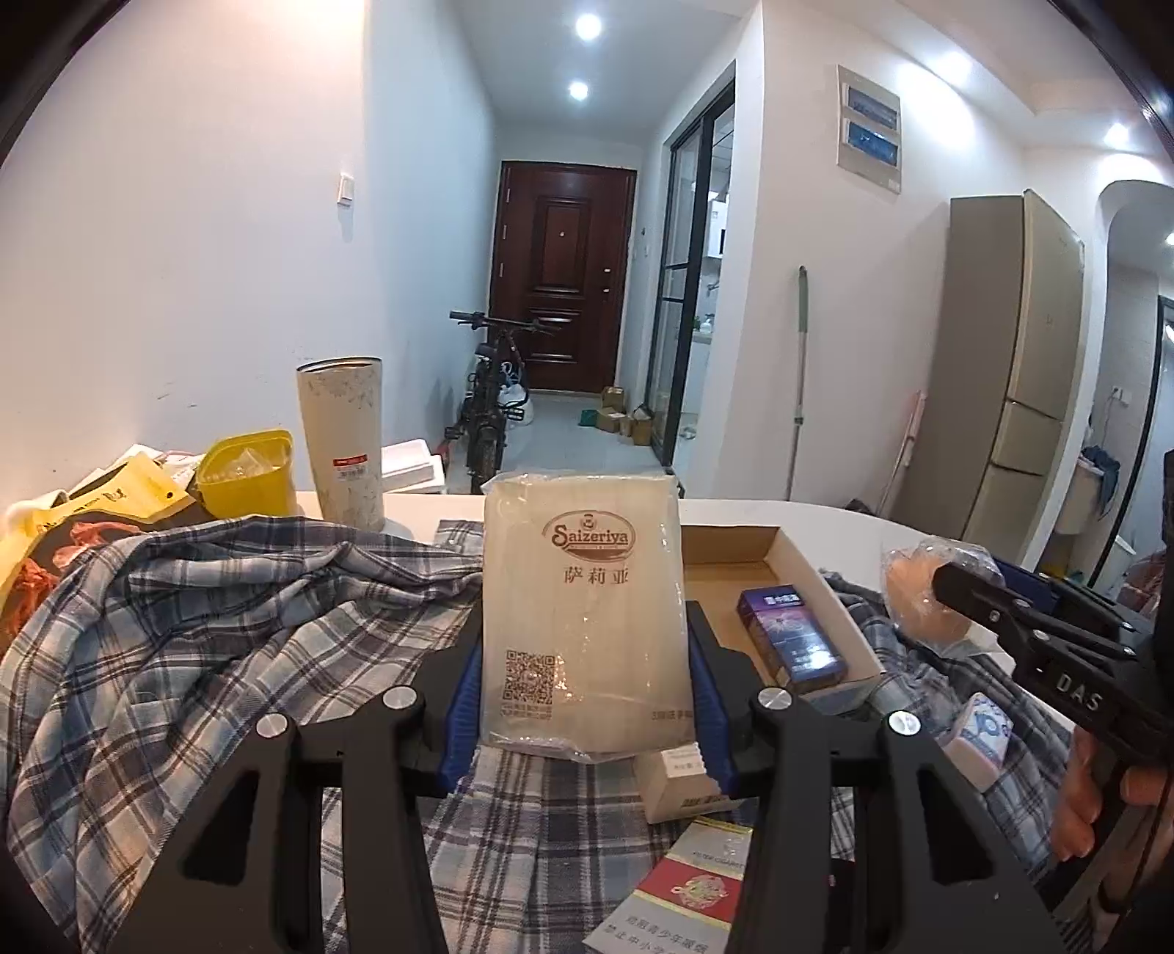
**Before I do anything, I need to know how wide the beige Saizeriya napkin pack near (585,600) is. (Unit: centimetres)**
5 centimetres

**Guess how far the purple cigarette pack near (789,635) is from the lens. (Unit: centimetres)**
29 centimetres

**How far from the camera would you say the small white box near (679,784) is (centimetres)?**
17 centimetres

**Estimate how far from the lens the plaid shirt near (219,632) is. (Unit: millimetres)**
224 millimetres

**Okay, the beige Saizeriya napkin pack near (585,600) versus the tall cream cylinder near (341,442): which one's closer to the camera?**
the beige Saizeriya napkin pack

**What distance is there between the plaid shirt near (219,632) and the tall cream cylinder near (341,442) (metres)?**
0.20 metres

